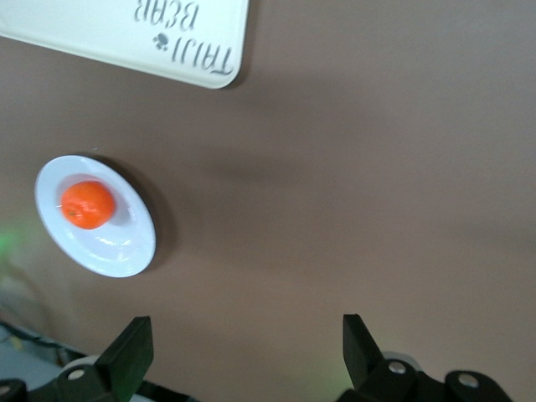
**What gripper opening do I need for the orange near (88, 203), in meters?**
About 0.076 meters

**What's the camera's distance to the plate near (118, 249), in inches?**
About 21.7 inches

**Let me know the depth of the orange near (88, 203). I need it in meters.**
About 0.481 meters

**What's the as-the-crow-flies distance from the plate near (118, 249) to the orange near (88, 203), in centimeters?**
About 10.6 centimeters

